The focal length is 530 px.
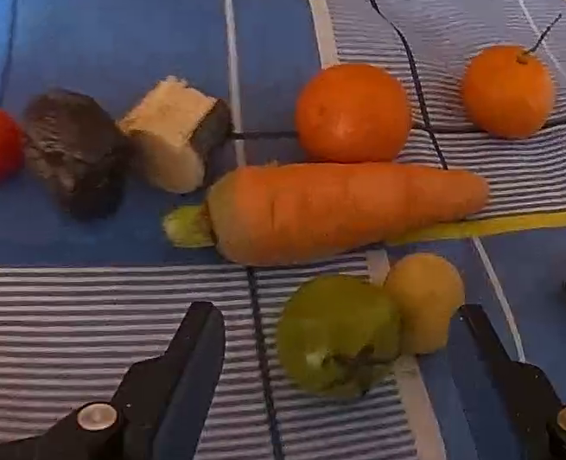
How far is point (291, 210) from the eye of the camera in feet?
0.483

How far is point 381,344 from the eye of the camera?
0.412 feet

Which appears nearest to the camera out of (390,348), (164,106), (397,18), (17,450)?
(17,450)

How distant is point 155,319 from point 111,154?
0.048m

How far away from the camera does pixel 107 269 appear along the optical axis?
155 mm

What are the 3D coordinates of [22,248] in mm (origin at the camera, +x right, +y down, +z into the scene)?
(-82, 7, 154)

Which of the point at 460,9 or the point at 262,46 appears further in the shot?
the point at 460,9

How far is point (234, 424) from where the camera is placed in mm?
136

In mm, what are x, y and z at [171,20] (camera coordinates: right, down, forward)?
(-47, -85, 203)

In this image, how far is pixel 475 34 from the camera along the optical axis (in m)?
0.233

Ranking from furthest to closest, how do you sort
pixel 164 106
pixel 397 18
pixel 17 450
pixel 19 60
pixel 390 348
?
pixel 397 18, pixel 19 60, pixel 164 106, pixel 390 348, pixel 17 450

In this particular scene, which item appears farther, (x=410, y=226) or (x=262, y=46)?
(x=262, y=46)

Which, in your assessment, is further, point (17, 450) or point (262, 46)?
point (262, 46)

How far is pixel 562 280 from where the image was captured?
0.171 metres

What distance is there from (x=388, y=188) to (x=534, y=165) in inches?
3.32

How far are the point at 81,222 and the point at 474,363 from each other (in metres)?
0.124

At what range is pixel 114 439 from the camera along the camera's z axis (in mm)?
74

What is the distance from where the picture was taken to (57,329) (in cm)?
14.3

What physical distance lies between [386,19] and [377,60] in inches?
1.37

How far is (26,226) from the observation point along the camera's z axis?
158 millimetres

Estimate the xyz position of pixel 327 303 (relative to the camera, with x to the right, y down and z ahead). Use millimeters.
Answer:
(11, 18, 128)

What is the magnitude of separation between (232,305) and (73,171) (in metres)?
0.060

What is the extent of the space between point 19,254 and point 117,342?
0.044m
